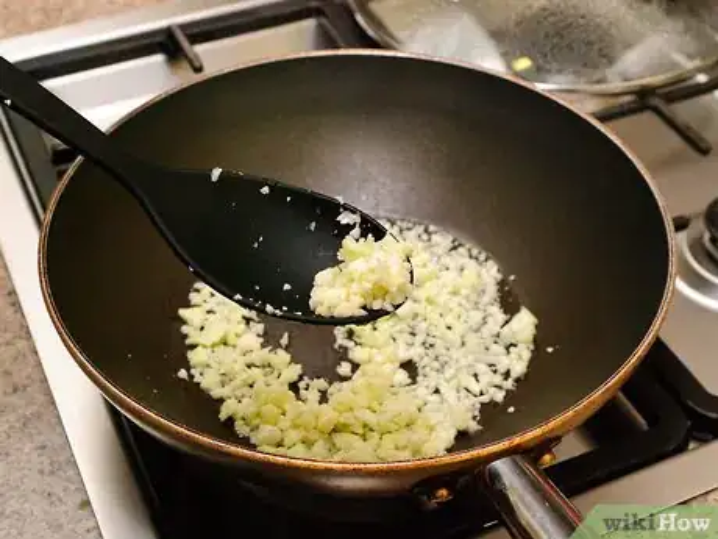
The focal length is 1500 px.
The scene depth at the black wok seen at (397, 174) is 74 cm.
